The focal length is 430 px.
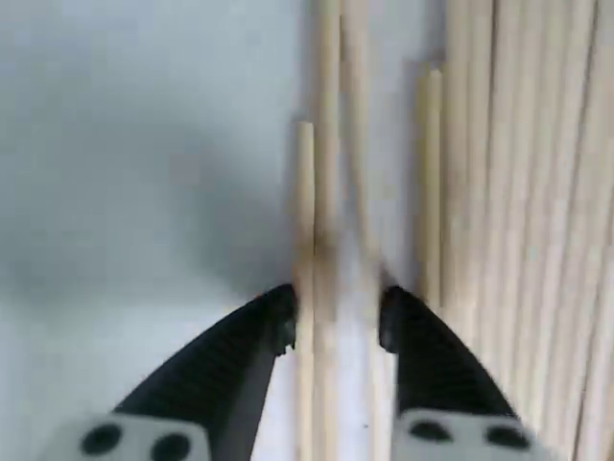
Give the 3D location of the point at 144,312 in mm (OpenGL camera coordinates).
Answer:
(-56, -27, -141)

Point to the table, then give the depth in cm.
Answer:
(145, 144), 12.5 cm

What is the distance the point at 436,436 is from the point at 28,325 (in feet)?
0.426

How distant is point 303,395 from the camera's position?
156mm

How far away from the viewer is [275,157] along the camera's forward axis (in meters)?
0.131

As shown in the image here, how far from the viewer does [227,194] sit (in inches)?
5.22

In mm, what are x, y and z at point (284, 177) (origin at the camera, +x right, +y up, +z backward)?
(-10, 17, -134)

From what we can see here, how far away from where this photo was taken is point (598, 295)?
152 millimetres

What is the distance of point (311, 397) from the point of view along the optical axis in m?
0.157

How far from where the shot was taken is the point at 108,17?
11.5cm

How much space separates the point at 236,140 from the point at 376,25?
5.2cm

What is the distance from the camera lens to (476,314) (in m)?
0.152

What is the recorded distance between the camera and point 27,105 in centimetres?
11.9

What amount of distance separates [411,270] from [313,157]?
0.169 ft

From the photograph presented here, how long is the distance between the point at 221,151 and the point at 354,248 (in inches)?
2.07

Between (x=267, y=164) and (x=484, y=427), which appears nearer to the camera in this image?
(x=484, y=427)

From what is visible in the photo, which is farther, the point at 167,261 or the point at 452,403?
the point at 167,261

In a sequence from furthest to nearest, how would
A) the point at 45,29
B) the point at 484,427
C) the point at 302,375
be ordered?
the point at 302,375 > the point at 45,29 > the point at 484,427
